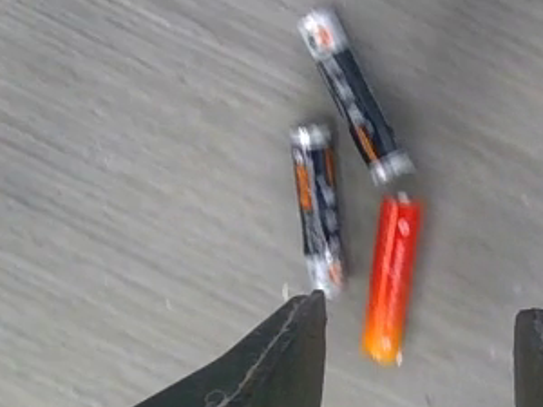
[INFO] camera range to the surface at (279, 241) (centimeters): 20.8
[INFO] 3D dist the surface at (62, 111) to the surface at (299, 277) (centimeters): 7.4
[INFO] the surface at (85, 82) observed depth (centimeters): 21.3
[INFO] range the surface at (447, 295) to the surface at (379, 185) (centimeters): 3.4
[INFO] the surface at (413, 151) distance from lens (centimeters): 19.3
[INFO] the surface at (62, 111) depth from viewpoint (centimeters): 21.7
